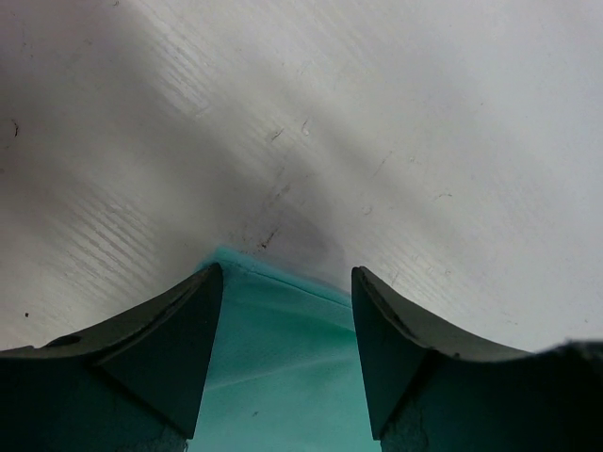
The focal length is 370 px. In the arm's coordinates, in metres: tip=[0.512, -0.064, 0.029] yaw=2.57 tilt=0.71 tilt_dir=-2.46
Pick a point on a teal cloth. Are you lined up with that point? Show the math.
Teal cloth: pixel (285, 390)
Where the gripper would land if it went straight down: (281, 264)
Error right in the picture ≈ 0.003 m
Error up in the picture ≈ -0.064 m
Picture right, in the arm's axes = (cos(yaw), sin(yaw)) = (cos(2.57), sin(2.57)) = (-0.841, 0.541)
Picture up, in the arm's axes = (-sin(yaw), cos(yaw)) = (-0.541, -0.841)
Move = error right × picture right + error up × picture up = 0.003 × (-0.841, 0.541) + (-0.064) × (-0.541, -0.841) = (0.032, 0.055) m
Target = tip + move = (0.512, -0.064) + (0.032, 0.055) = (0.544, -0.009) m
Length of the move = √(0.032² + 0.055²) = 0.064 m
Lined up (within 0.02 m)? 0.064 ≥ 0.02, so no
